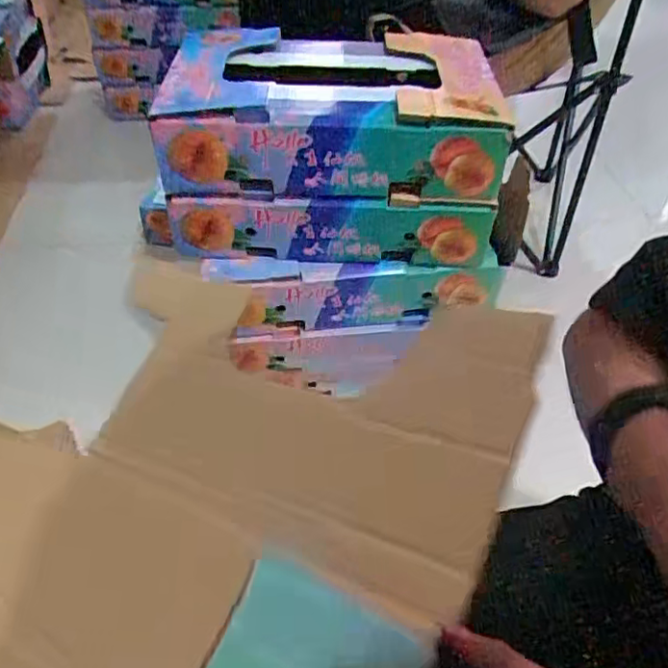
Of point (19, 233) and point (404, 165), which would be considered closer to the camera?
point (404, 165)

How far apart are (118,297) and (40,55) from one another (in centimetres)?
90.4

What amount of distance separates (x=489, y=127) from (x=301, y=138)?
8.05 inches

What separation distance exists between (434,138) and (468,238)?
0.469ft

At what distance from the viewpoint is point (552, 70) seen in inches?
38.74

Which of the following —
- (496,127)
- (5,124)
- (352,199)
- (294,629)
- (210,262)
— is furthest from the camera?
(5,124)

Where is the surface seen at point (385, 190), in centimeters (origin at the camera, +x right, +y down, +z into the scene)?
(6.0, -16.8, 70.2)

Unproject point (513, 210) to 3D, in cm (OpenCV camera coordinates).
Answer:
(22.2, -15.3, 74.4)

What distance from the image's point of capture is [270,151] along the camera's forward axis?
0.677 meters

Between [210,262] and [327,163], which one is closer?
[327,163]

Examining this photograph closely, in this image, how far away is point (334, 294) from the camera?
0.801m

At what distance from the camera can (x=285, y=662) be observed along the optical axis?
0.165m

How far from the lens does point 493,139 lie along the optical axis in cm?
65.7

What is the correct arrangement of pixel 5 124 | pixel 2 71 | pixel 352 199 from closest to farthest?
pixel 352 199, pixel 2 71, pixel 5 124

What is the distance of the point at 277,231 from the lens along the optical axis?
74.9cm

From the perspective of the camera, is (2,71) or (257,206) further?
(2,71)

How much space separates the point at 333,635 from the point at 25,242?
1251 millimetres

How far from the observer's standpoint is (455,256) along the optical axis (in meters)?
0.761

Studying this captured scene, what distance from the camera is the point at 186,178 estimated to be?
701 millimetres

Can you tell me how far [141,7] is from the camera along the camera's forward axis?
136.6cm

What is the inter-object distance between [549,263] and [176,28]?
97.3 centimetres

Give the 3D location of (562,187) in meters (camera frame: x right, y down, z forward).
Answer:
(0.448, -0.287, 1.180)

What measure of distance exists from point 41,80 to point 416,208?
1.487m
